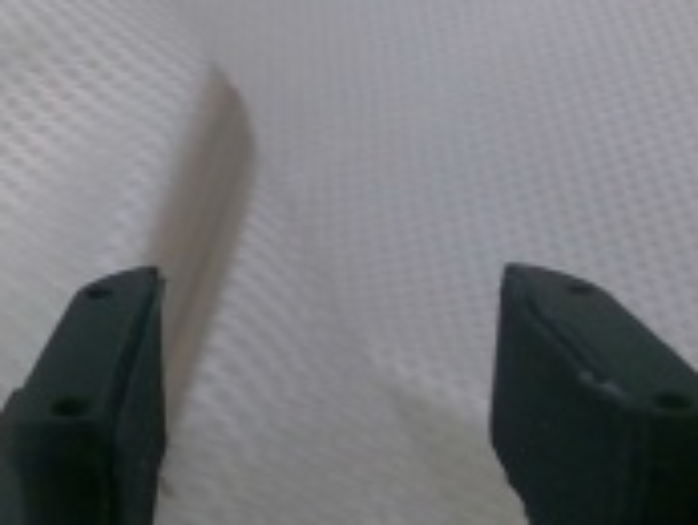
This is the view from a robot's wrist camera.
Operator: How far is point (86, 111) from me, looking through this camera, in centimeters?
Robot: 15.0 centimeters
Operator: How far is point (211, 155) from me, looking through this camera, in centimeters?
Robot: 14.8 centimeters
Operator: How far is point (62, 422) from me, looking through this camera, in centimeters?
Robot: 6.9 centimeters
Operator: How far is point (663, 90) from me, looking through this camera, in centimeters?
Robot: 22.1 centimeters
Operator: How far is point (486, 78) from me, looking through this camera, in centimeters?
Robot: 23.2 centimeters
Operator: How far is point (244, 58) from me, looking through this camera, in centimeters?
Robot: 25.0 centimeters
